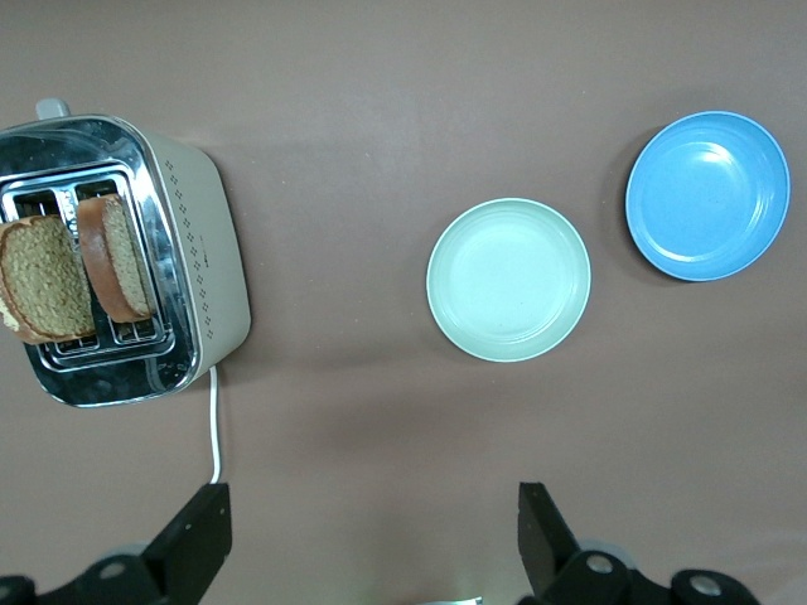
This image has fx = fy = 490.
Question: fingers -> the slice at (46, 303): lateral, vertical, depth? [inches] Round it. Answer in a sentence.
Answer: From the current fingertip position, the slice at (46, 303) is reached by moving 11 inches to the left, 2 inches up and 9 inches forward.

Question: How big is the sideways gap from the hand to the toaster, and which way? [inches] Round it. Answer in a sentence.
Answer: The lateral offset of the toaster from the gripper fingertips is 11 inches to the left.

Question: how far up or down should you move the gripper, in its own frame, to line up on the toaster? [inches] Round it. Answer in a sentence.
Answer: In the gripper's frame, the toaster sits relative to its pointing line, up or down, at 6 inches up.

Question: So how far away from us is the toaster in this picture? [inches] Round it. Answer in a sentence.
Answer: From where the picture was taken, the toaster is about 16 inches away.

